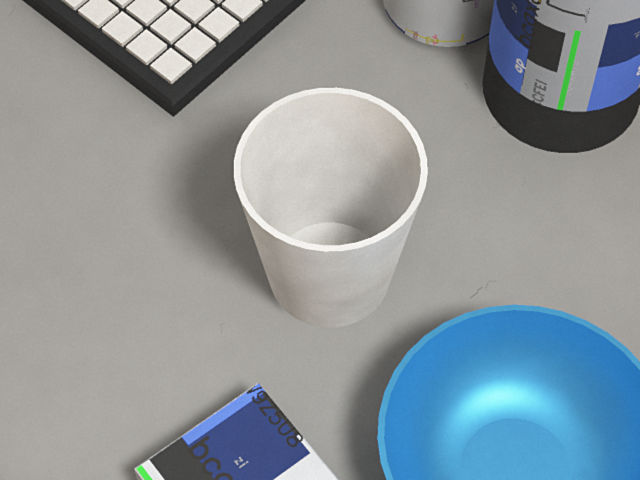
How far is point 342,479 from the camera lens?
0.756 metres

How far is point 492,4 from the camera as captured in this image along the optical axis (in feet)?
2.813

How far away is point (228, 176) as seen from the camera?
2.763 ft

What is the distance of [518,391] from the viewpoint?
0.771 meters

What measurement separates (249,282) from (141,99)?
13.1 centimetres

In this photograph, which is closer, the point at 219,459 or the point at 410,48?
the point at 219,459

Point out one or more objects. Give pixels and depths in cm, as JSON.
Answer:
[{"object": "cup", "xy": [330, 197], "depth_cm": 80.7}]

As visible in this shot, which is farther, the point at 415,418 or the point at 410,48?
the point at 410,48

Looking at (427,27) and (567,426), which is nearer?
(567,426)

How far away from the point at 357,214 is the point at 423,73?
0.109 m

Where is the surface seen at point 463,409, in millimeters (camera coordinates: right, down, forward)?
(70, 83, 767)

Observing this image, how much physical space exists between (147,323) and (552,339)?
204mm

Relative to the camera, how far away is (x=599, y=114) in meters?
0.820

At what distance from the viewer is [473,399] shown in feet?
2.522

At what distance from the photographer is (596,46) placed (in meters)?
0.766

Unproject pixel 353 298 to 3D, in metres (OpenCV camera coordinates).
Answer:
(0.016, 0.028, 0.763)

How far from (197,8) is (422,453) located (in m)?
0.289

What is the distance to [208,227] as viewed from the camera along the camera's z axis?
32.53 inches
